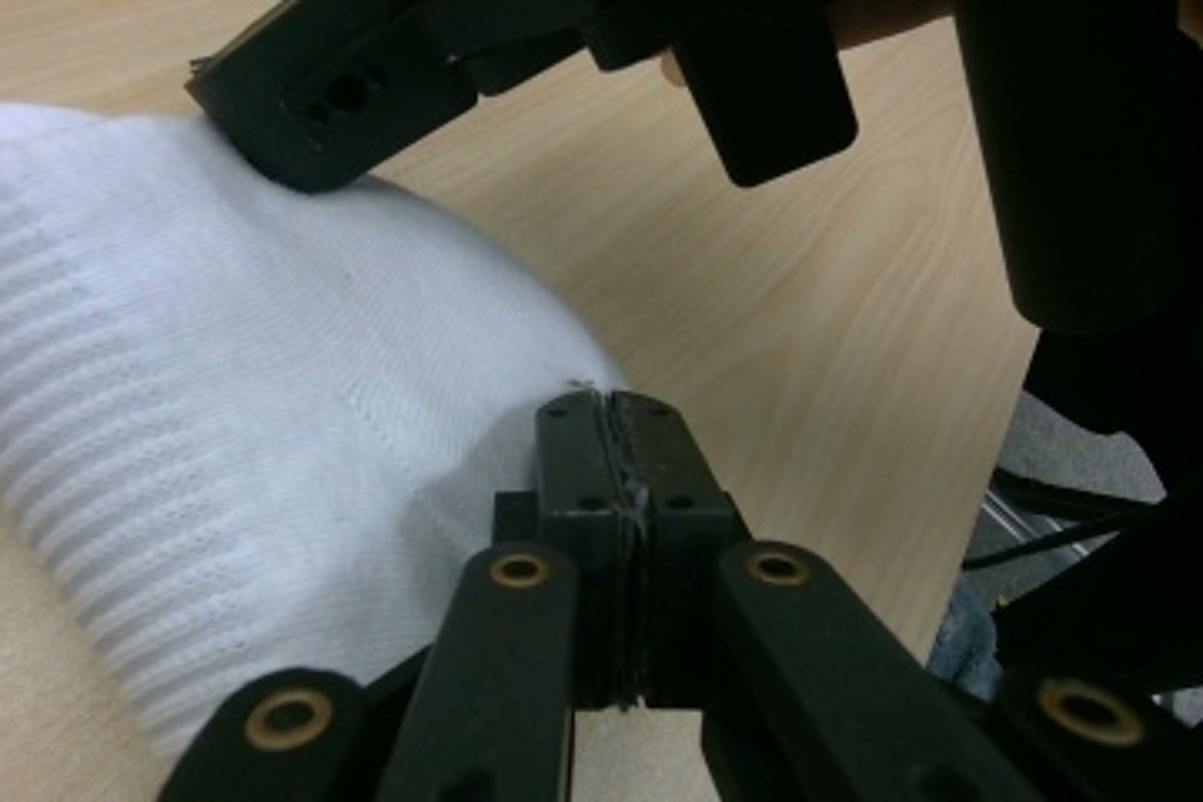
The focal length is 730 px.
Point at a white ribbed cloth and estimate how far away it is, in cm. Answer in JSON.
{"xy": [242, 365], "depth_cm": 8.3}
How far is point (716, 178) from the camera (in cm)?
19.9
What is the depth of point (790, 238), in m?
0.200
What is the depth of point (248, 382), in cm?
8.3
